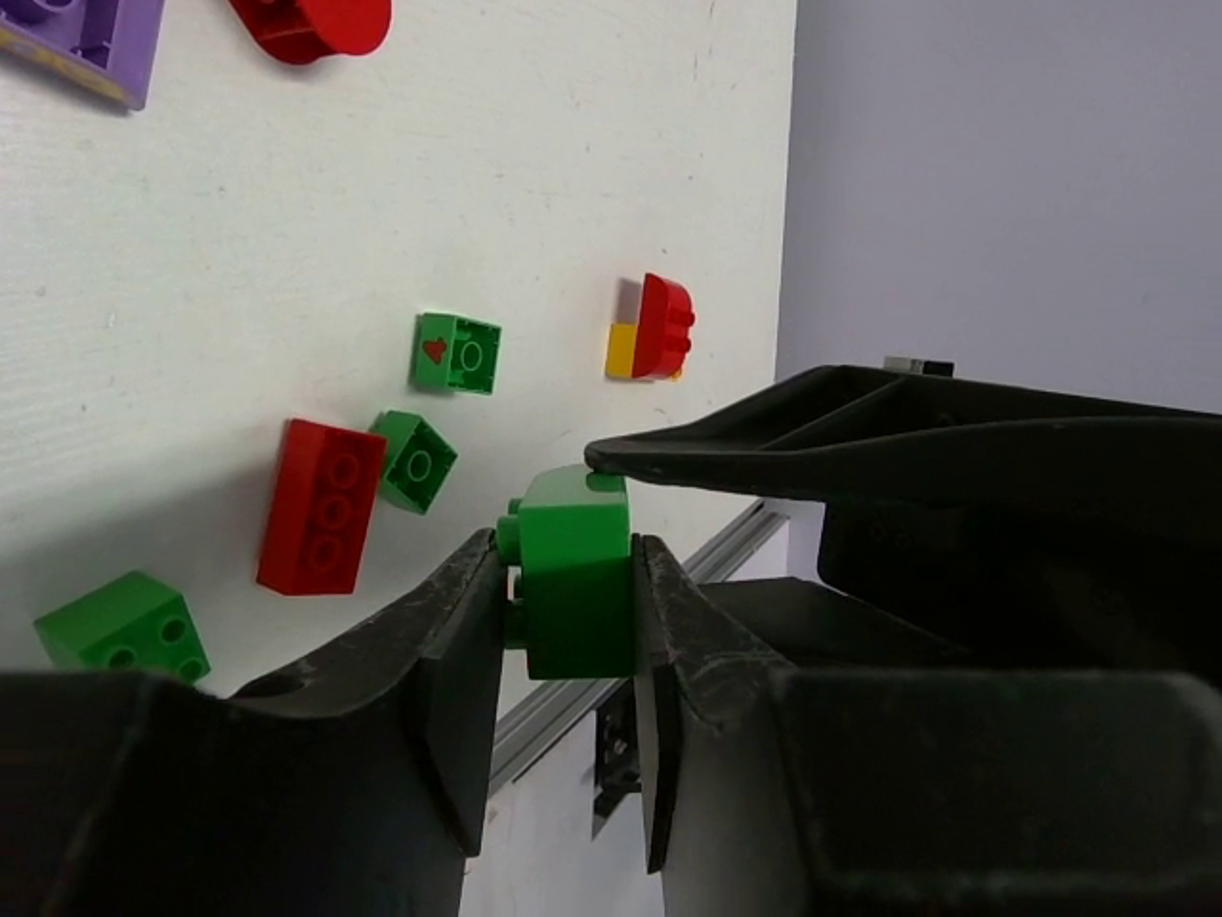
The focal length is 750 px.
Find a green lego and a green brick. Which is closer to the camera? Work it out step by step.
Green lego: at (134, 621), depth ≈ 22.0 cm
Green brick: at (455, 352), depth ≈ 32.8 cm
Compare the depths: 22.0 < 32.8
Answer: green lego
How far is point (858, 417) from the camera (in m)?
0.173
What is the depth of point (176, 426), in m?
0.248
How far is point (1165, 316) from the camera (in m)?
0.599
